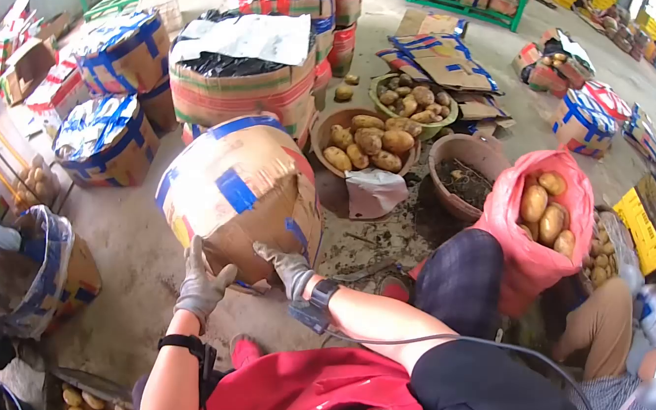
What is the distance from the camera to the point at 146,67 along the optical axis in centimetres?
99.5

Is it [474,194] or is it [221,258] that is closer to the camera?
[221,258]

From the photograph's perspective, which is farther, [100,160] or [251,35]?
[100,160]

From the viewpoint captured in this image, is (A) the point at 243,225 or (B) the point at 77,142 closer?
(A) the point at 243,225

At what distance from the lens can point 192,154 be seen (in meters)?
0.67

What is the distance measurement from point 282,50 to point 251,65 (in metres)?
0.10

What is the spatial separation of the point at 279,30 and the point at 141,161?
2.612ft

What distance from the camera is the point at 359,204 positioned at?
3.521 ft

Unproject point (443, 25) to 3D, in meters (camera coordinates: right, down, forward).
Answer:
(0.806, -1.213, 1.695)

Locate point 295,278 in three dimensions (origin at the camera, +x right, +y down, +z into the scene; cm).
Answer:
(-5.9, 13.1, 52.9)

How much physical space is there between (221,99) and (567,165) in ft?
3.17

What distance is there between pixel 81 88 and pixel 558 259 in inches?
83.43

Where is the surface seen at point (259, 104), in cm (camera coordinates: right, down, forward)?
(-18.0, -26.6, 75.2)

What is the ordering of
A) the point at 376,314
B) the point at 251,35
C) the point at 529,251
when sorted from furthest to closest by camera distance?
the point at 251,35 > the point at 529,251 > the point at 376,314

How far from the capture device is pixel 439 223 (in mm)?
1072

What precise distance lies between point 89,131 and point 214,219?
2.990 ft

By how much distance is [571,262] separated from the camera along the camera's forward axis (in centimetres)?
48.5

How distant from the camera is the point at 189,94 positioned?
0.78 m

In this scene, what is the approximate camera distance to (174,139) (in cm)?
117.6

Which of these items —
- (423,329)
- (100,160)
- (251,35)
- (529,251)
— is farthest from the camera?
(100,160)

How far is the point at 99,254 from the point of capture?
0.94 meters

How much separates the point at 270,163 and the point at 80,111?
3.824 feet

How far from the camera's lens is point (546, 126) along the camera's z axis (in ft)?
4.91
